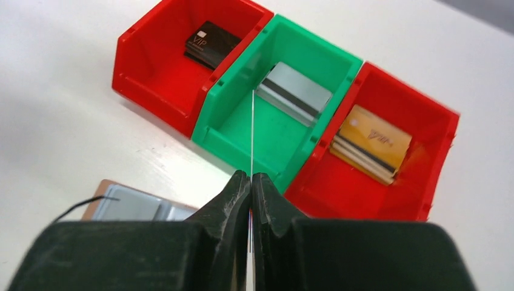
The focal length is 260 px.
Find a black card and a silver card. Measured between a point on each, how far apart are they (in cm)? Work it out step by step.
Black card: at (212, 44), depth ≈ 36.4 cm
Silver card: at (294, 94), depth ≈ 34.7 cm
Difference in the image plane ≈ 13.4 cm
Depth difference = 36.4 - 34.7 = 1.7 cm
Total distance = √(difference in the image plane² + depth difference²) = √(13.4² + 1.7²) = 13.5 cm
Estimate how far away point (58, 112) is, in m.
0.327
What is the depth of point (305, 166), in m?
0.256
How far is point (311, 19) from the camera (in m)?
0.423
